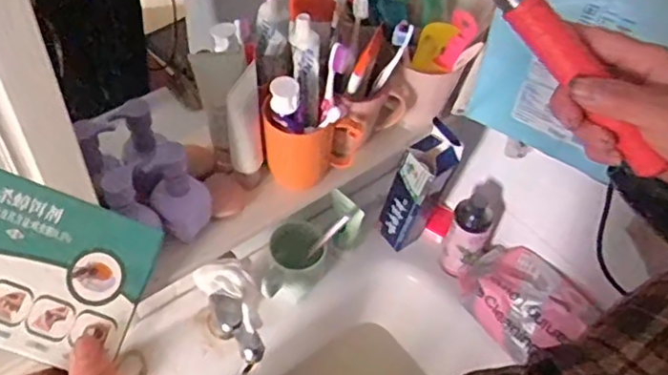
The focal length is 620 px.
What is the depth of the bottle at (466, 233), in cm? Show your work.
Edges: (477, 202), (450, 276)
True size ≈ 11.2 cm
Apparent size = √((477 - 450)² + (276 - 202)²) = 79 px
Distance from the camera = focal length · true size / apparent size = 620 · 11.2 / 79 = 87.9 cm
